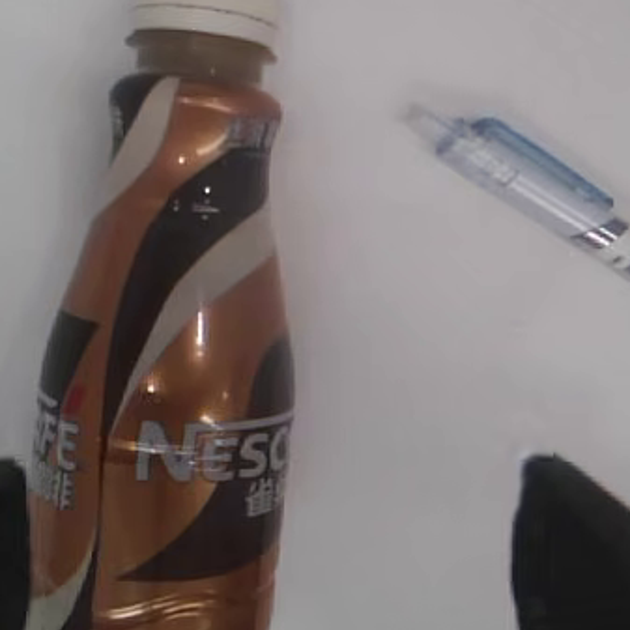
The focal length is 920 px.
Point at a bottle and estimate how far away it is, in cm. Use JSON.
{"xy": [182, 406], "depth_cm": 18.4}
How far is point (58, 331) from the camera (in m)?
0.196
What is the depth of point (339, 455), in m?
0.248
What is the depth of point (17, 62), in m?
0.221
